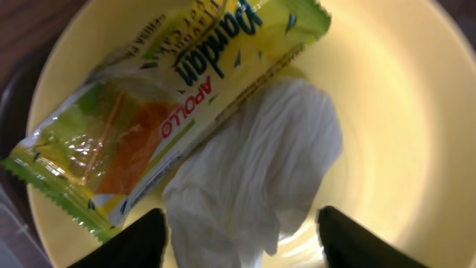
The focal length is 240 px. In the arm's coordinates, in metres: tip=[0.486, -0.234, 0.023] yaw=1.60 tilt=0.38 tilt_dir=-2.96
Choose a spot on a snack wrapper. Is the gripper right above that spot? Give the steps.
Snack wrapper: pixel (171, 84)
Where the gripper would land: (237, 220)
Offset right in the picture ≈ -0.027 m
Offset up in the picture ≈ 0.053 m
Picture right, in the arm's axes = (cos(yaw), sin(yaw)) = (cos(1.60), sin(1.60)) = (-0.029, 1.000)
Picture up, in the arm's axes = (-sin(yaw), cos(yaw)) = (-1.000, -0.029)
Move = offset right × picture right + offset up × picture up = -0.027 × (-0.029, 1.000) + 0.053 × (-1.000, -0.029) = (-0.052, -0.029) m
New position = tip + move = (0.486, -0.234) + (-0.052, -0.029) = (0.434, -0.263) m
Length of the move = √((-0.052)² + (-0.029)²) = 0.060 m
Lined up (within 0.02 m)? 0.060 ≥ 0.02, so no
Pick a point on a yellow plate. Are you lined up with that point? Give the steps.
Yellow plate: pixel (390, 62)
Where the gripper would land: (237, 220)
Offset right in the picture ≈ 0.061 m
Offset up in the picture ≈ 0.063 m
Picture right, in the arm's axes = (cos(yaw), sin(yaw)) = (cos(1.60), sin(1.60)) = (-0.029, 1.000)
Picture up, in the arm's axes = (-sin(yaw), cos(yaw)) = (-1.000, -0.029)
Move = offset right × picture right + offset up × picture up = 0.061 × (-0.029, 1.000) + 0.063 × (-1.000, -0.029) = (-0.065, 0.059) m
New position = tip + move = (0.486, -0.234) + (-0.065, 0.059) = (0.421, -0.175) m
Length of the move = √((-0.065)² + 0.059²) = 0.088 m
Lined up (within 0.02 m)? 0.088 ≥ 0.02, so no
